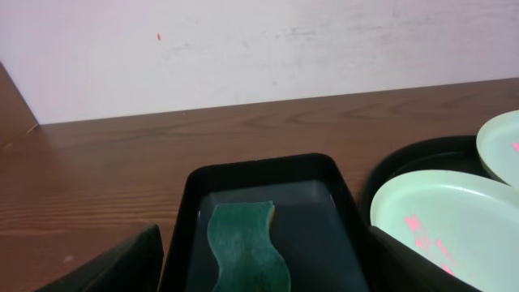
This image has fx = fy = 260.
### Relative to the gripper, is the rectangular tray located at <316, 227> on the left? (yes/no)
no

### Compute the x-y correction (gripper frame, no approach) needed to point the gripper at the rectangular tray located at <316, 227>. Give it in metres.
0.062 metres right, then 0.139 metres down

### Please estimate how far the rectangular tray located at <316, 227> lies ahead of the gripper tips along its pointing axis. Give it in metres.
approximately 0.154 metres

